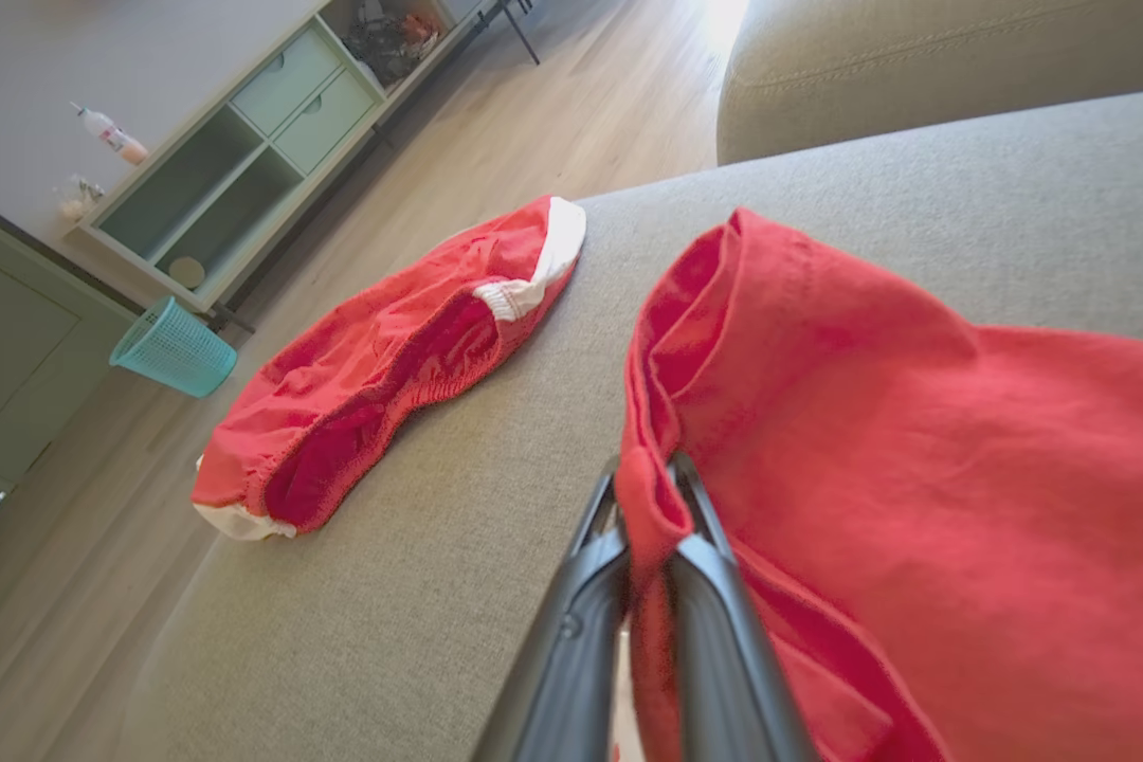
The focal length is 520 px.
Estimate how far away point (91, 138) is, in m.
1.56
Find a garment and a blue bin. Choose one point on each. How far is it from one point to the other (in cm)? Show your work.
Garment: pixel (406, 345), depth ≈ 28.6 cm
Blue bin: pixel (170, 347), depth ≈ 150.3 cm
Gap across the image ≈ 127.3 cm
Depth gap = 150.3 − 28.6 = 121.7 cm
Total distance = √(gap across the image² + depth gap²) = √(127.3² + 121.7²) = 176.1 cm
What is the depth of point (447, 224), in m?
1.46
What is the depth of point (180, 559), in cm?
117.4
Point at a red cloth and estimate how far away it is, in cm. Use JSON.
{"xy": [1013, 499], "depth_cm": 12.3}
